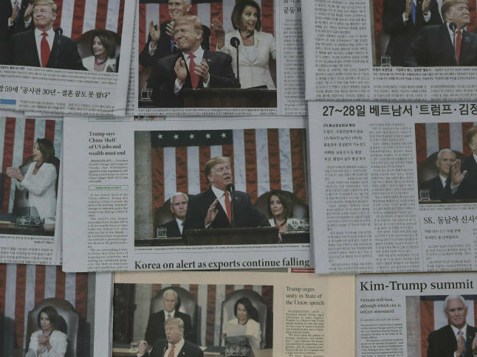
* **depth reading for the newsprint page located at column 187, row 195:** 108.9 cm
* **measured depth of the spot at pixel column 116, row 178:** 108.3 cm
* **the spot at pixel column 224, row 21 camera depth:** 110.1 cm
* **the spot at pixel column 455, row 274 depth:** 108.5 cm
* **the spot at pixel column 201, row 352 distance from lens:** 108.3 cm
